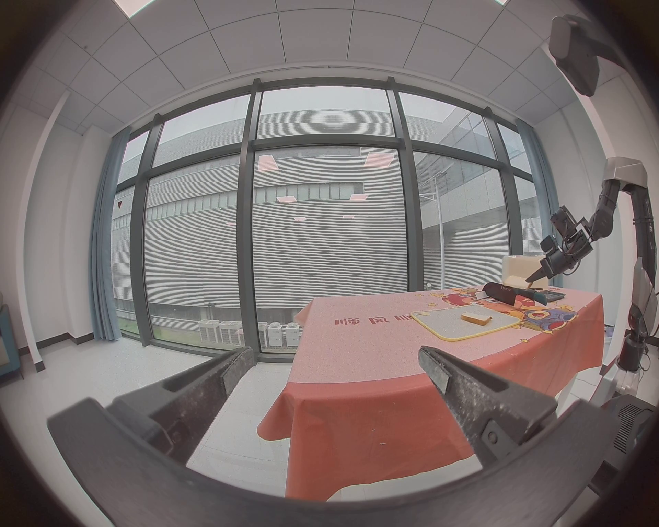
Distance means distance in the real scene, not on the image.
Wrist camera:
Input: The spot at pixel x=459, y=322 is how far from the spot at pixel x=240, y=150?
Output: Approximately 1.94 m.
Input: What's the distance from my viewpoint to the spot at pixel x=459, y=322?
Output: The spot at pixel x=459, y=322 sits about 0.37 m away.
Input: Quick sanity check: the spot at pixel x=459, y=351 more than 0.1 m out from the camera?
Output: yes
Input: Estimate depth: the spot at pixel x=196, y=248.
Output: About 1.50 m.
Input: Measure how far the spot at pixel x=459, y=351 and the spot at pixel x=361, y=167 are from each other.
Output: I get 1.62 m.
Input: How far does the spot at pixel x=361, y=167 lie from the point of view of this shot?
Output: It's roughly 1.51 m from the lens.
